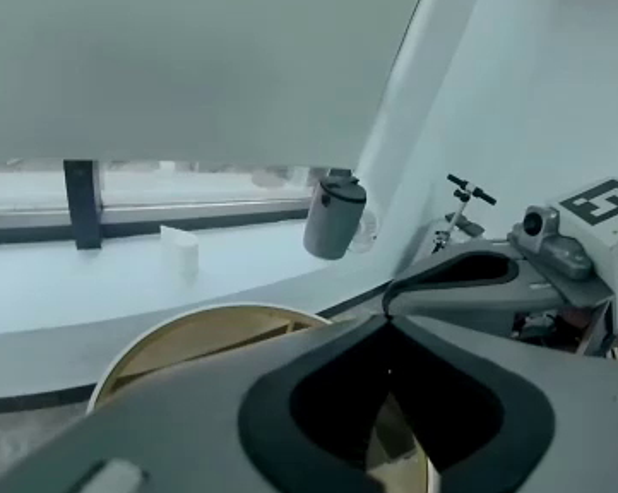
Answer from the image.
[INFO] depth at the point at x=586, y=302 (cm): 9
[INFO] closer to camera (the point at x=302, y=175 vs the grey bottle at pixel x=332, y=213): grey bottle at pixel x=332, y=213
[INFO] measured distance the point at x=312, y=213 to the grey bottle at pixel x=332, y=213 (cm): 10
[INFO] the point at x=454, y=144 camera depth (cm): 96
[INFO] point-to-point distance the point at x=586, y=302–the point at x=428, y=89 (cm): 91
